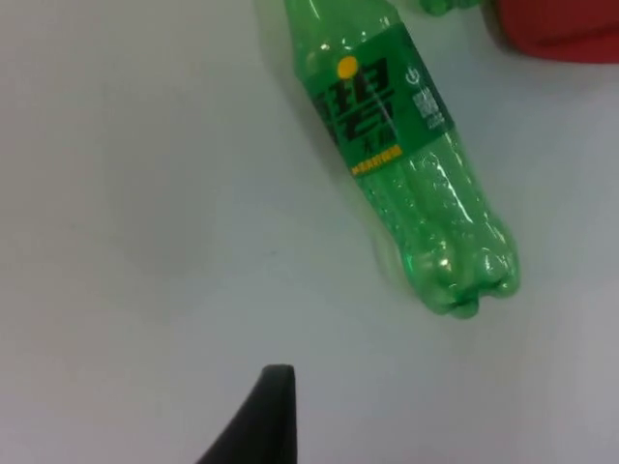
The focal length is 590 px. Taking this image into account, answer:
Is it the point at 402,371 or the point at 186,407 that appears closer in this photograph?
the point at 186,407

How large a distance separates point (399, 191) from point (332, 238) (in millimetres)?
52

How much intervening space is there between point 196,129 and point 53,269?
0.102m

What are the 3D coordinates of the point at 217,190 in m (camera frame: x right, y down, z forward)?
(-0.052, -0.028, 0.323)

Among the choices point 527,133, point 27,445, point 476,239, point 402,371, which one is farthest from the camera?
point 527,133

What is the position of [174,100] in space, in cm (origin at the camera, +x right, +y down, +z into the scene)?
(-7.4, -7.6, 31.7)

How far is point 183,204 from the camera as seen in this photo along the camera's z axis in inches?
12.44

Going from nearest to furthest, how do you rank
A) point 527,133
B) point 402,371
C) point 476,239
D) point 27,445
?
1. point 27,445
2. point 476,239
3. point 402,371
4. point 527,133

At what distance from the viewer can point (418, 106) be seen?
30.0cm

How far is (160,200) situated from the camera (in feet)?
1.023

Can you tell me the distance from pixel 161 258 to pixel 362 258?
0.116 metres

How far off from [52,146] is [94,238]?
0.161ft

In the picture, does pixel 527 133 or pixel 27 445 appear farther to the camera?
pixel 527 133

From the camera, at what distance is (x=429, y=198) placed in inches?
12.37

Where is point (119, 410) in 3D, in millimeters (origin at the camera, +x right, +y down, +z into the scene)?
(-98, 85, 301)

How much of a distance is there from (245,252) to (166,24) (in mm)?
128

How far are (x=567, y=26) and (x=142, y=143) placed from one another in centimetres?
29.2

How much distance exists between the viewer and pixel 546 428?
1.290ft

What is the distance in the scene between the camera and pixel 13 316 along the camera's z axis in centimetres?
28.6

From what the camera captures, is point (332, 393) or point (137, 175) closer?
point (137, 175)

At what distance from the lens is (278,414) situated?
9.4cm

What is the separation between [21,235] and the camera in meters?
0.289

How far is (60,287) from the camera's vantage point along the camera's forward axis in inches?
11.57
